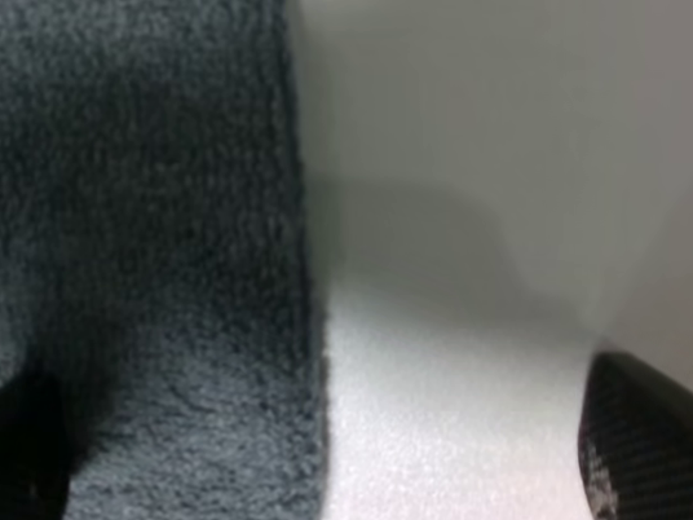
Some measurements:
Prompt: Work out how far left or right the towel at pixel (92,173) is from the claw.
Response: 0.030 m left

